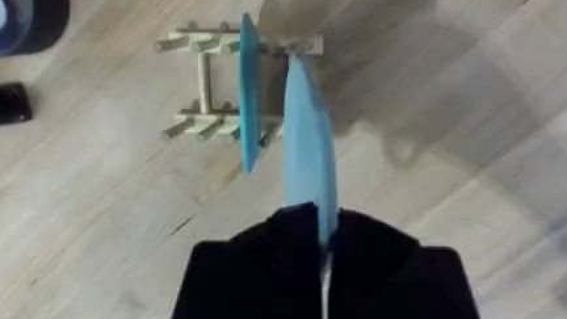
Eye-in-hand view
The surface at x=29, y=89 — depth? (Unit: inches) It's 17.8 inches away.
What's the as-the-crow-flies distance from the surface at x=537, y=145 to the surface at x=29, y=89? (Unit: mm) Close to 448 millimetres.
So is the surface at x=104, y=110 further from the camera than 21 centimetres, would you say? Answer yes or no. yes
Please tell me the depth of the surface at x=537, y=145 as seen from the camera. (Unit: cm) Close to 39.4 centimetres.
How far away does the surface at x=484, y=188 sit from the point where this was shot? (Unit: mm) Close to 411 millimetres.
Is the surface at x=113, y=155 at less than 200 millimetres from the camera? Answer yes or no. no
